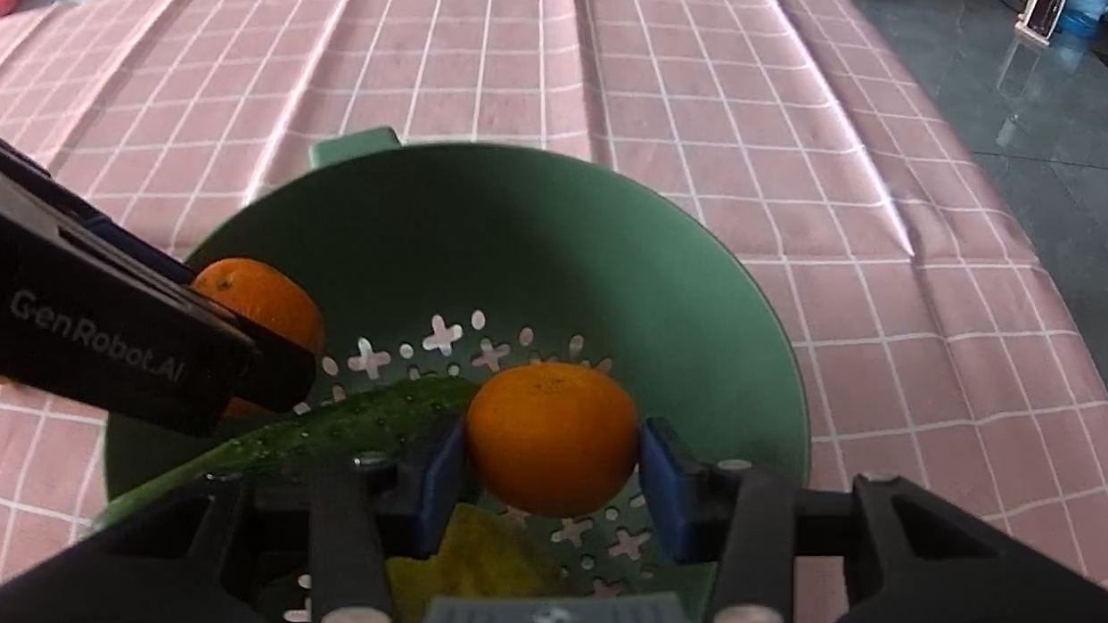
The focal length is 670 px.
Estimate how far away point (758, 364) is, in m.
0.192
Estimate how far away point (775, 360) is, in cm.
18.4
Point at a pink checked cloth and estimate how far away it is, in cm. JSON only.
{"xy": [750, 97], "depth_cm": 40.8}
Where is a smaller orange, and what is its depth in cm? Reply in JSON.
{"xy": [552, 435], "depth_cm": 12.7}
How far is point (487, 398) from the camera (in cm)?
13.7
